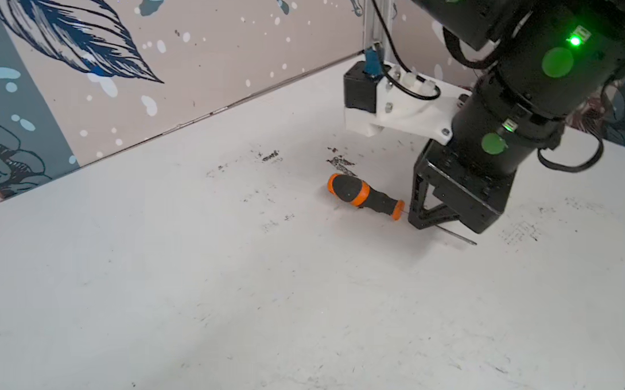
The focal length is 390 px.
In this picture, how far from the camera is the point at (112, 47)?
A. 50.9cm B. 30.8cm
A. 50.9cm
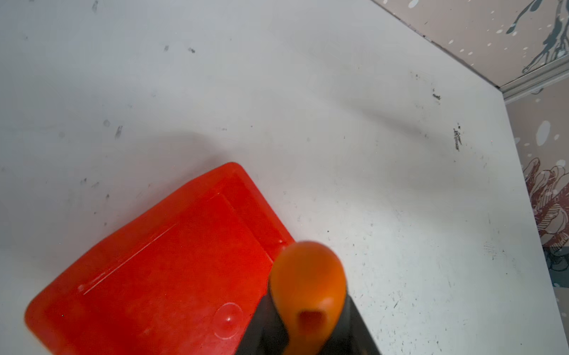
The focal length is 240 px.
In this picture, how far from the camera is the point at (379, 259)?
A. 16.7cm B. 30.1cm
B. 30.1cm
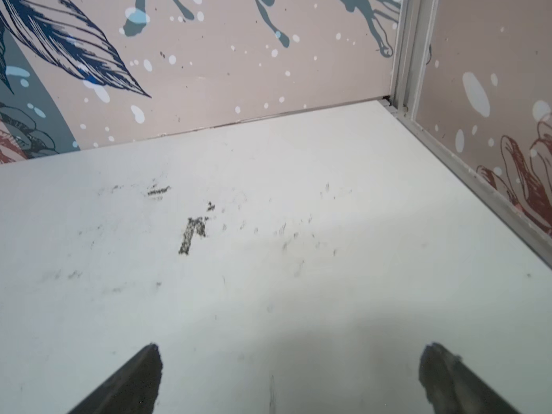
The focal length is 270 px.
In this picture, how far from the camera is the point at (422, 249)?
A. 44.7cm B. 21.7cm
B. 21.7cm
